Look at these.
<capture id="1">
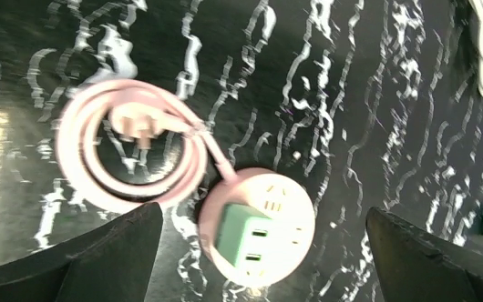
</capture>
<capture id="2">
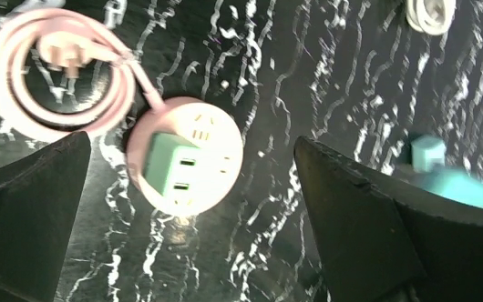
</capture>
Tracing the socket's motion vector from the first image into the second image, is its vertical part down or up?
up
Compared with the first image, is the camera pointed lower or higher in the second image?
lower
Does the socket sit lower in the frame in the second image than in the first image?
no
